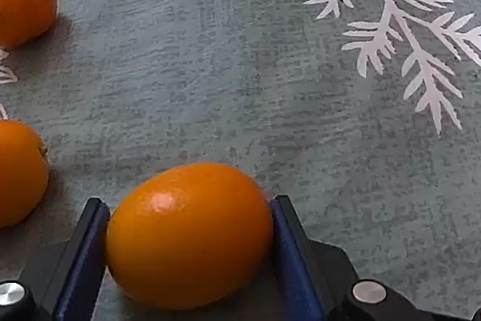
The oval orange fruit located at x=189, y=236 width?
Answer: 4.3 cm
